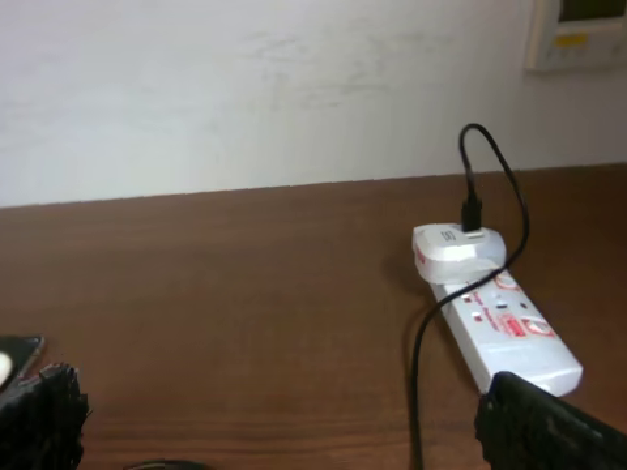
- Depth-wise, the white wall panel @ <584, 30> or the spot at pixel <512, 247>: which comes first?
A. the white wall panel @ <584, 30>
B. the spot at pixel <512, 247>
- B. the spot at pixel <512, 247>
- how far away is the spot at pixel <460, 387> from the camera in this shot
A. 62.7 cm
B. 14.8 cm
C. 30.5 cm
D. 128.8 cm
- C. 30.5 cm
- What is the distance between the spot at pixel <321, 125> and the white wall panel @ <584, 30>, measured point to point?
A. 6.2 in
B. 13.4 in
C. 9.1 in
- B. 13.4 in
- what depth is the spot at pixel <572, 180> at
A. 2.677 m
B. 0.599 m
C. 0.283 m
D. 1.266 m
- B. 0.599 m
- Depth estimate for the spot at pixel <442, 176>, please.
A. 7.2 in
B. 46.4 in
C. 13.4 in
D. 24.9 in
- D. 24.9 in
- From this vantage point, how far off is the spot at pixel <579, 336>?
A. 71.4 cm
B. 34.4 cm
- B. 34.4 cm
